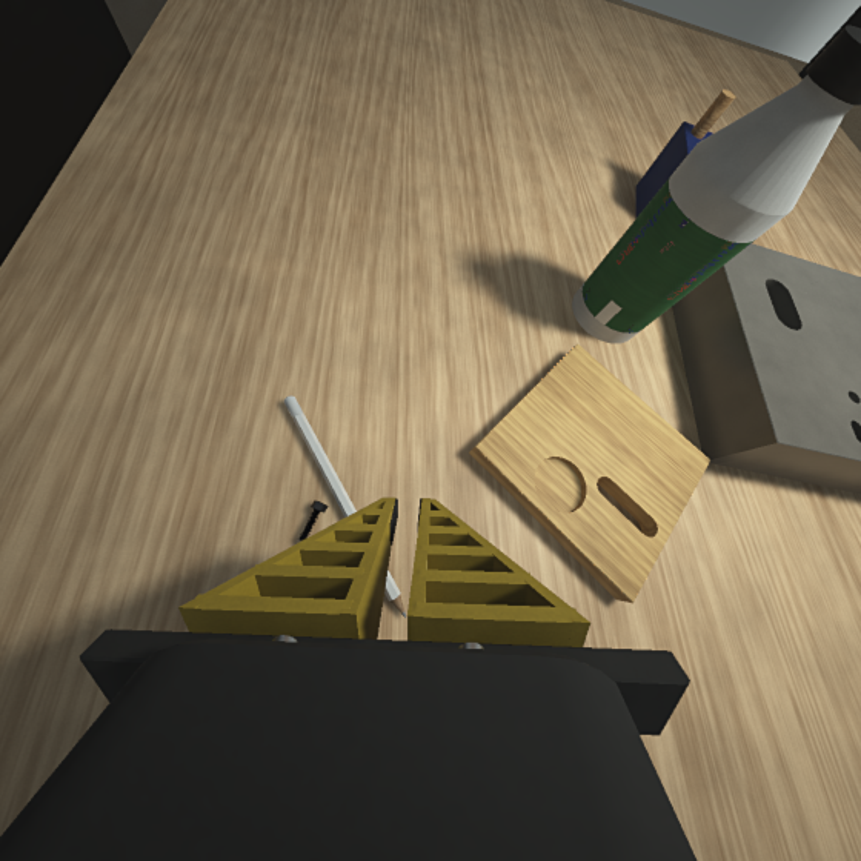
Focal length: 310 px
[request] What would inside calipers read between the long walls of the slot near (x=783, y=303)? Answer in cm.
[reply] 2.5
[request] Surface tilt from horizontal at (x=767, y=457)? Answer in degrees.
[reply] 90
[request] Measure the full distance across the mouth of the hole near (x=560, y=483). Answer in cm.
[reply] 3.7
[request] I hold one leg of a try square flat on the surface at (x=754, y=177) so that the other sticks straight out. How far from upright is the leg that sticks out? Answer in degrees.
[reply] 59
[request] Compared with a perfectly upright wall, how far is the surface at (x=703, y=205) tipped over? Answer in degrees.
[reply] 0
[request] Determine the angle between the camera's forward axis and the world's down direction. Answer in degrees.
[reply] 23
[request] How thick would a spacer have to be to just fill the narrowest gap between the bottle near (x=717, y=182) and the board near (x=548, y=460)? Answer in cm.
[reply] 3.4
